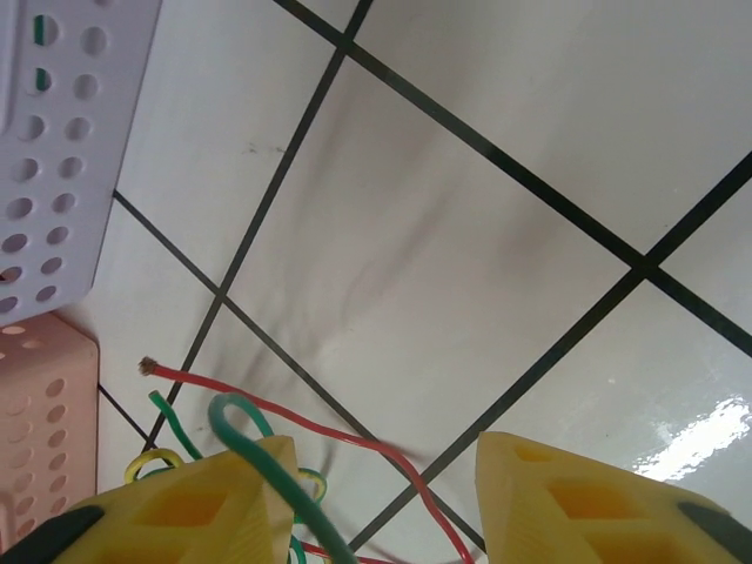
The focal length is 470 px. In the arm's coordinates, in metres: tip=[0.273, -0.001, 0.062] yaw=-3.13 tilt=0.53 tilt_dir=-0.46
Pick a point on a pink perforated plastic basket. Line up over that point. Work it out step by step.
Pink perforated plastic basket: pixel (48, 361)
Going straight down, the gripper lands at: (467, 362)
Gap right in the image ~ -0.173 m
Gap up in the image ~ -0.018 m
Image right, in the arm's axes = (cos(yaw), sin(yaw)) = (cos(-3.13), sin(-3.13)) = (-1.000, -0.012)
Image up, in the arm's axes = (-sin(yaw), cos(yaw)) = (0.012, -1.000)
Move = gap right * image right + gap up * image up = -0.173 * (-1.000, -0.012) + (-0.018) * (0.012, -1.000) = (0.173, 0.020) m
Target = tip + move = (0.273, -0.001) + (0.173, 0.020) = (0.446, 0.019) m
Distance to move = sqrt(0.173**2 + 0.020**2) = 0.174 m
Lined up before moving (within 0.02 m)? 0.174 >= 0.02, so no
